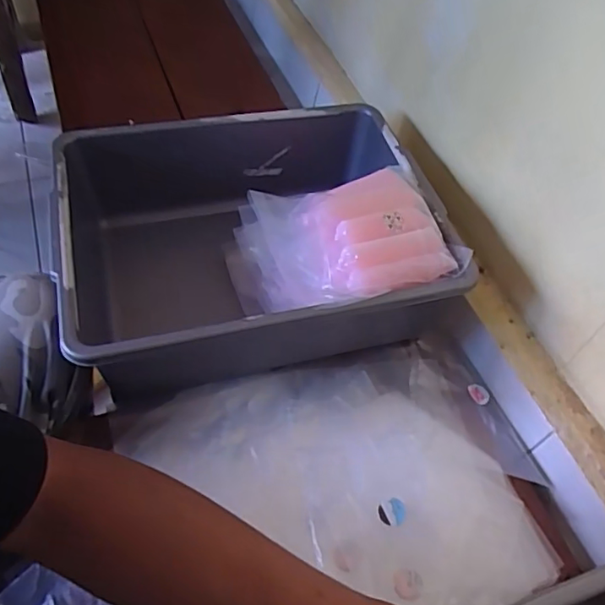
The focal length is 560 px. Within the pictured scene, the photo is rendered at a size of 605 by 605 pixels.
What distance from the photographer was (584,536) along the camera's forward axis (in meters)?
0.510

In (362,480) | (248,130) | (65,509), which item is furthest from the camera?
(248,130)

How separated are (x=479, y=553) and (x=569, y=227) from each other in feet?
0.995

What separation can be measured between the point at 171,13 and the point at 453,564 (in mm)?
988

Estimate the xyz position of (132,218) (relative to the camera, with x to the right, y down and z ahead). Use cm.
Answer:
(-21.0, -10.4, 68.8)

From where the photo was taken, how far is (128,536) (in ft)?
1.125

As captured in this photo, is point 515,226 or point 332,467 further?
point 515,226

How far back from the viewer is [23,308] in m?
0.479

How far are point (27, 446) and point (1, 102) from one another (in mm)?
1134

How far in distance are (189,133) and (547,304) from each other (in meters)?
0.436

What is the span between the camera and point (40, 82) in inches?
53.32

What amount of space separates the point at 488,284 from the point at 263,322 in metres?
0.280

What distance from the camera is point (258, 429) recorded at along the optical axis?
54.7cm

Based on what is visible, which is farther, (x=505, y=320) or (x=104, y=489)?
(x=505, y=320)

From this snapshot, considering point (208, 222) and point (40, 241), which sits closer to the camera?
point (208, 222)

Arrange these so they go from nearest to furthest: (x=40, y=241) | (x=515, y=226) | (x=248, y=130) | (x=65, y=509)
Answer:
(x=65, y=509), (x=515, y=226), (x=248, y=130), (x=40, y=241)

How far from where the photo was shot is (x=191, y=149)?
0.665 metres

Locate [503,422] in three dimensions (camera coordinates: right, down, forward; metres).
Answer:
(0.211, 0.126, 0.587)

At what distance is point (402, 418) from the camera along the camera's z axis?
1.817 feet

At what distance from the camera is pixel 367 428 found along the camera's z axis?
0.547 metres

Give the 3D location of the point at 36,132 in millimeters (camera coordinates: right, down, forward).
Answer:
(-579, -371, 1218)

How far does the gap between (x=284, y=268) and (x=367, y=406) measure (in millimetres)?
163

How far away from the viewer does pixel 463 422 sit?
57.2 centimetres
